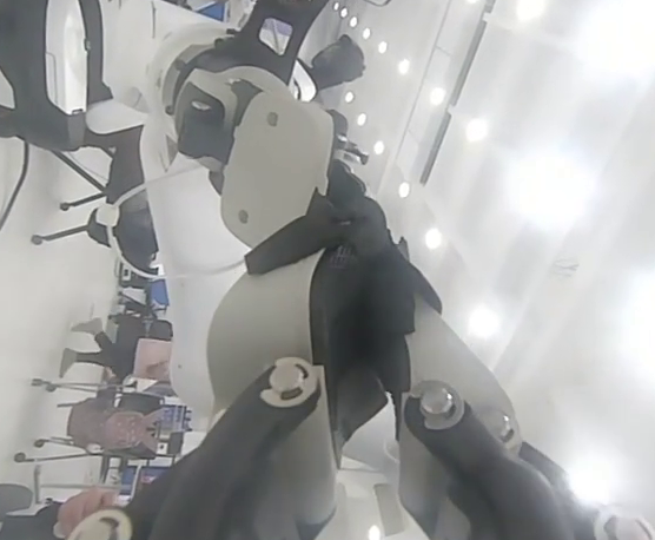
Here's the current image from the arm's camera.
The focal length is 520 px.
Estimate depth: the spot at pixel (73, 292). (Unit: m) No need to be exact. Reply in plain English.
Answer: 3.8 meters.
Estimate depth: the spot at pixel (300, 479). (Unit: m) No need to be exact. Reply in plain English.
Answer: 0.1 meters.
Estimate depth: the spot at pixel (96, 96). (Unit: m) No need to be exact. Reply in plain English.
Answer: 2.2 meters.
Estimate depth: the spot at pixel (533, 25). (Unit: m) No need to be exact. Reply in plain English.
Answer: 5.4 meters.
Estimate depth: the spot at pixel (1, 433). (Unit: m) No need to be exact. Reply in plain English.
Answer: 3.0 meters.
